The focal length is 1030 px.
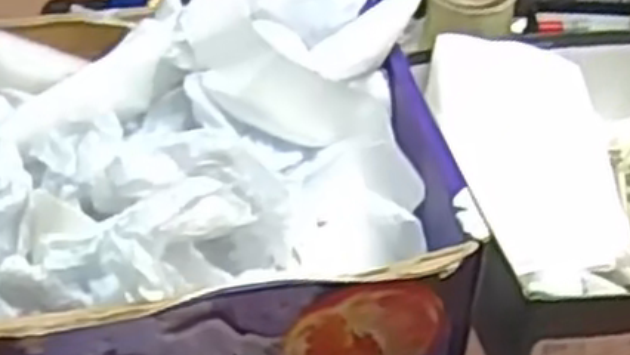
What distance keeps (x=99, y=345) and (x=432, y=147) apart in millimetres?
256

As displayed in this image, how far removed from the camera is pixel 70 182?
70.6 cm

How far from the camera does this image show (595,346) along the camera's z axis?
2.226ft

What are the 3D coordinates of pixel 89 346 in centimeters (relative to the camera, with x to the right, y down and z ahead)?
(-12.8, 9.7, 59.4)

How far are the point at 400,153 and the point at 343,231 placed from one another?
6.8 centimetres

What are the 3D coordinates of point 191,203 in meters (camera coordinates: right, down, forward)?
(-0.072, 0.015, 0.606)

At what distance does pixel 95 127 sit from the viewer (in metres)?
0.71

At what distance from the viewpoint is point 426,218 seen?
2.240 ft

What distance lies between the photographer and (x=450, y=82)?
2.768 ft

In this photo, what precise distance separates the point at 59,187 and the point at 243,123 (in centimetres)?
13.2

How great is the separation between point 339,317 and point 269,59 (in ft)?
0.62

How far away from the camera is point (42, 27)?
795 mm

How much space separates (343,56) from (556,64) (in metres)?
0.21

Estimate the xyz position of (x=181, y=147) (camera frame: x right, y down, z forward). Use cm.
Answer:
(-8.6, -1.9, 67.7)

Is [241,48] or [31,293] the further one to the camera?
[241,48]

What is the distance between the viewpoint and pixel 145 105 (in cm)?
75.8

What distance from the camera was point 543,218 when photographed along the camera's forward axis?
2.472ft

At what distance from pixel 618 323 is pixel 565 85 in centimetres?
24.8

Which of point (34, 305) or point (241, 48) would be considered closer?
point (34, 305)

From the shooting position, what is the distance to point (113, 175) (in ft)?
2.21
